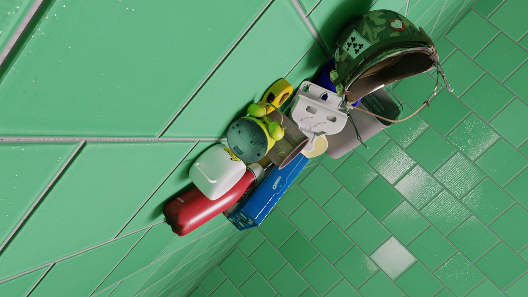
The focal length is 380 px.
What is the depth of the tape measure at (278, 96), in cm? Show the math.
Edges: (293, 87), (266, 114)
True size across the view ≈ 7.1 cm
Apparent size = sqrt((293 - 266)^2 + (114 - 87)^2) = 38 px
Distance from the camera = focal length * true size / apparent size = 380 * 7.1 / 38 = 71.0 cm
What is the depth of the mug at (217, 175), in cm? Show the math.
Edges: (196, 187), (232, 152)
True size across the view ≈ 9.2 cm
Apparent size = sqrt((232 - 196)^2 + (187 - 152)^2) = 50 px
Distance from the camera = focal length * true size / apparent size = 380 * 9.2 / 50 = 69.9 cm
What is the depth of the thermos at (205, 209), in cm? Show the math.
Edges: (168, 224), (262, 167)
True size across the view ≈ 23.4 cm
Apparent size = sqrt((262 - 168)^2 + (224 - 167)^2) = 110 px
Distance from the camera = focal length * true size / apparent size = 380 * 23.4 / 110 = 80.8 cm
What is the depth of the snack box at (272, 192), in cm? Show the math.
Edges: (300, 153), (237, 228)
True size across the view ≈ 24.5 cm
Apparent size = sqrt((300 - 237)^2 + (228 - 153)^2) = 98 px
Distance from the camera = focal length * true size / apparent size = 380 * 24.5 / 98 = 95.0 cm
